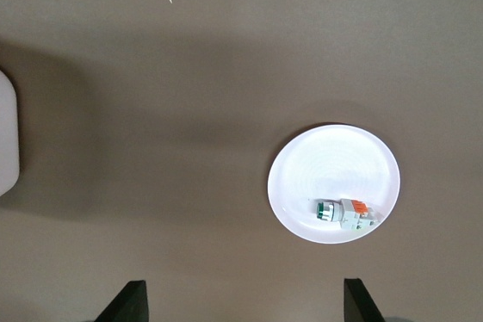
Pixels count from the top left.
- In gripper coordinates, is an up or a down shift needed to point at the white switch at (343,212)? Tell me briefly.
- It's down.
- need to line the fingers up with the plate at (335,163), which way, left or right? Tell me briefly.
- Should be right.
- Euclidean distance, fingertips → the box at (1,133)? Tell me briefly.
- Around 43.2 cm to the box at (1,133).
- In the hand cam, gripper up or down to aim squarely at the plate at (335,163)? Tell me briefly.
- Shift up.
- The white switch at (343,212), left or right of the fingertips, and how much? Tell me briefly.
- Estimate: 11.9 cm to the right.
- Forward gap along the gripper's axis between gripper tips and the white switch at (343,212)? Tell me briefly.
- The white switch at (343,212): 29.9 cm.
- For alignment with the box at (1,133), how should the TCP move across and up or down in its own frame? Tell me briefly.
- You'd move 32.8 cm to the left and 6.8 cm up.
